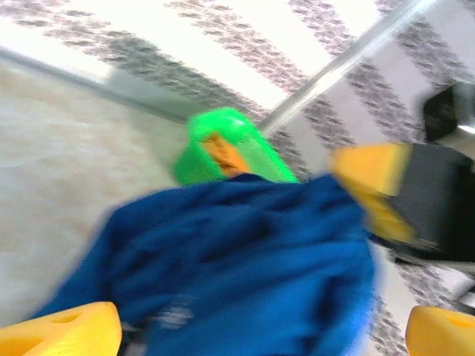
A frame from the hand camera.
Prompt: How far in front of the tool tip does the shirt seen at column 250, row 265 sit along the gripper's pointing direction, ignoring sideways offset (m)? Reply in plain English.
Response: Projected onto the approach axis, the distance from the fingertips to the shirt seen at column 250, row 265 comes to 0.065 metres.

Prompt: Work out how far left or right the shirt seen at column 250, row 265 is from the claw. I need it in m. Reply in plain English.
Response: Compared with the fingertips, the shirt seen at column 250, row 265 sits off to the side by 0.006 metres left.

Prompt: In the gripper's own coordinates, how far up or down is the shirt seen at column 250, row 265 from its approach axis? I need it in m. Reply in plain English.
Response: The up/down offset of the shirt seen at column 250, row 265 from the tool axis, in the tool frame, is 0.030 metres down.

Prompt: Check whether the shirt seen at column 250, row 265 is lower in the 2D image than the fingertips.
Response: No.

